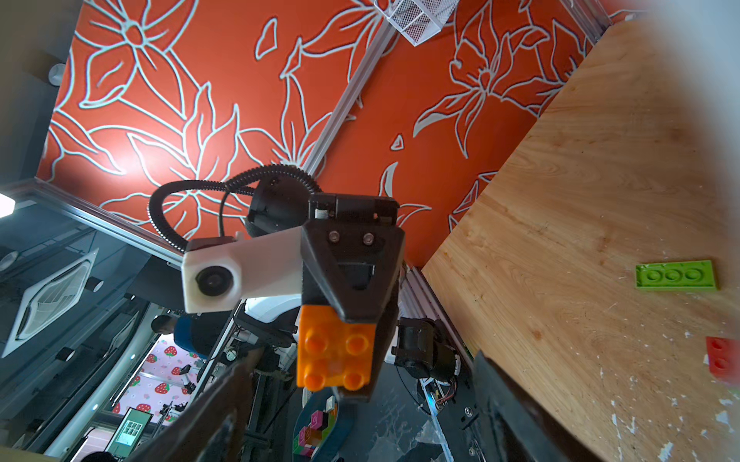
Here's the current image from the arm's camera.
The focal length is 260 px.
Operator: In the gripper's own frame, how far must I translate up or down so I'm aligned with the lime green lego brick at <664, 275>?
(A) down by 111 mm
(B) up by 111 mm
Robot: A
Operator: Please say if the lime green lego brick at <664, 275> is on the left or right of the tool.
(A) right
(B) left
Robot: A
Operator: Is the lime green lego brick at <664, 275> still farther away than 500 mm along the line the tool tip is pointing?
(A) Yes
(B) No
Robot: B
